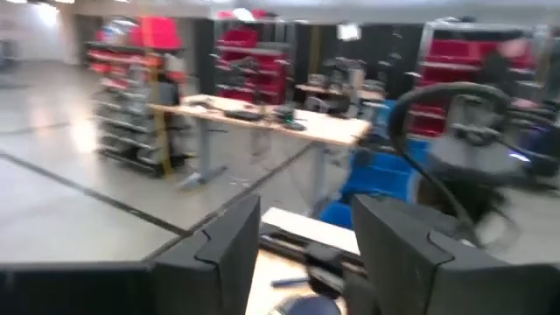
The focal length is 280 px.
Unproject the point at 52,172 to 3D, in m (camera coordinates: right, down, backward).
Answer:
(-2.291, 0.128, -2.787)

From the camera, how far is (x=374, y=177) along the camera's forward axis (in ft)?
7.81

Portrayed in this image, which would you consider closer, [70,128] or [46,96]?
[70,128]

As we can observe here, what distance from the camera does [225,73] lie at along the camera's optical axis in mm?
5132

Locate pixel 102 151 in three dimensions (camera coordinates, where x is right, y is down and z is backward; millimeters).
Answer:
(-1941, -88, -3038)

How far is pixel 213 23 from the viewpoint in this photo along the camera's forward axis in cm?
493.9

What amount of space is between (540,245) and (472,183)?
9.114 ft

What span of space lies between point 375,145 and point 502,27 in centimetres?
263.1

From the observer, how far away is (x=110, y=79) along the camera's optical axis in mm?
2837

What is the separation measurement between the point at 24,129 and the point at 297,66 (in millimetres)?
4014

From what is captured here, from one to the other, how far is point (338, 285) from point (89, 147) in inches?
156.88

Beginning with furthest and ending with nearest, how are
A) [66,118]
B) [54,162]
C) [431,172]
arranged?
[66,118], [54,162], [431,172]

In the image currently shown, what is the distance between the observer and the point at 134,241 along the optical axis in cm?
192.5

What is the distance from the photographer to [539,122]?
303.6 cm

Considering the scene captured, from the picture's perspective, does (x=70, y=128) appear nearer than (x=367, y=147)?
No

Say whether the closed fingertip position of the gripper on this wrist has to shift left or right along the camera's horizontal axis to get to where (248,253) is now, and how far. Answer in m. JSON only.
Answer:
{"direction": "left", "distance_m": 0.020}

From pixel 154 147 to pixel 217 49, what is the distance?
298.9cm

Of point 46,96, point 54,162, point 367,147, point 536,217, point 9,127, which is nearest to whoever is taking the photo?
point 367,147

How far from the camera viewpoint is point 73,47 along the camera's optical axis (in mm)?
5457

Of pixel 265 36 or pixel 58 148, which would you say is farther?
pixel 265 36

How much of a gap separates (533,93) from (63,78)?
7.66m

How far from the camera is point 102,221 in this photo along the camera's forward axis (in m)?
2.11

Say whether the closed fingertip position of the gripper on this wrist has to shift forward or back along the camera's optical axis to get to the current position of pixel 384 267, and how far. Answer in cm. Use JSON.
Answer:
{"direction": "back", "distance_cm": 2.9}

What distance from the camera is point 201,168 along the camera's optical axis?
112.21 inches

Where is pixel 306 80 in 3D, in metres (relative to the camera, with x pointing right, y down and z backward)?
(0.392, -1.289, -4.568)

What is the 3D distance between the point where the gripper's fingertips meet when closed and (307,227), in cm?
67.7

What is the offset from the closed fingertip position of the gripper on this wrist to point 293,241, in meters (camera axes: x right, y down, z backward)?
(0.017, 0.183, -0.588)
